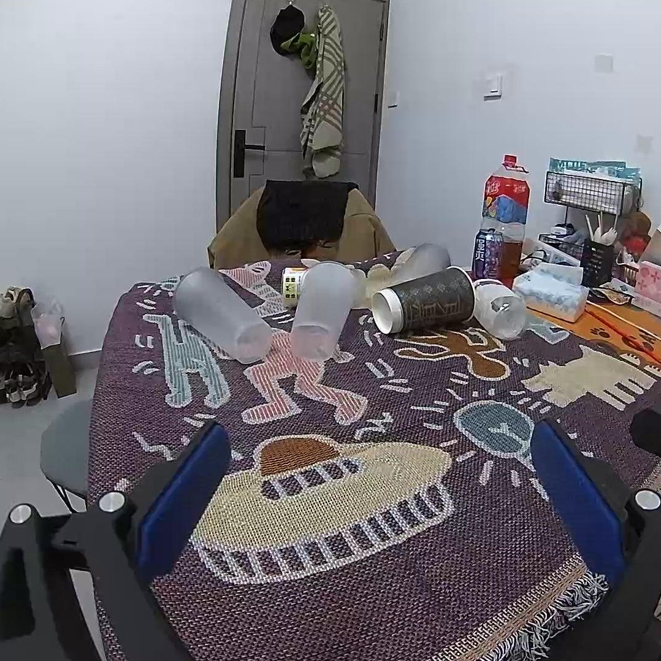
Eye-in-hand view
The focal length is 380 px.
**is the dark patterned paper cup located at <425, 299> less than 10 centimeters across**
Yes

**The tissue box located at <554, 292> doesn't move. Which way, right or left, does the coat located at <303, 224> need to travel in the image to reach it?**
Right

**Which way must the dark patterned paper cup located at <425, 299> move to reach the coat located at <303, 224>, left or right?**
Left

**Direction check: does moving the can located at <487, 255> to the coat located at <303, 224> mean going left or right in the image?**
Left

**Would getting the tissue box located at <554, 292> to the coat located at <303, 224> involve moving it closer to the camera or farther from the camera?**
Farther

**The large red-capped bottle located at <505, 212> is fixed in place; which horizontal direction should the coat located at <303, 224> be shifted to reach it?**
Right

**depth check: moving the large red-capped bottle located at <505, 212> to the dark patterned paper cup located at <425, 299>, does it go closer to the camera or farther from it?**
Closer

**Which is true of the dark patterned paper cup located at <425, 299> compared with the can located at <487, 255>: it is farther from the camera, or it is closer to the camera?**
Closer

